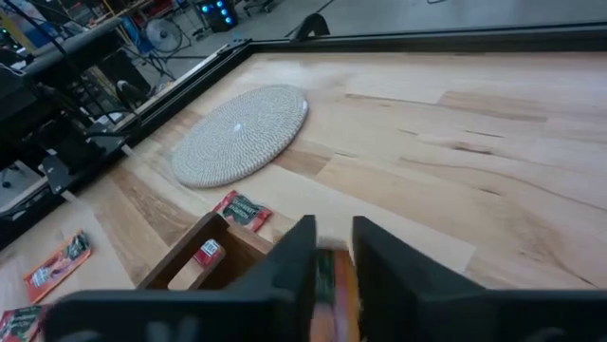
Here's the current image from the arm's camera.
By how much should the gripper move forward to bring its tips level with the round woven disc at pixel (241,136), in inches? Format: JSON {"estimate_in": 11.2}
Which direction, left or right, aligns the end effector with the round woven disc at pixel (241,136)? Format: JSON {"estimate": "left"}
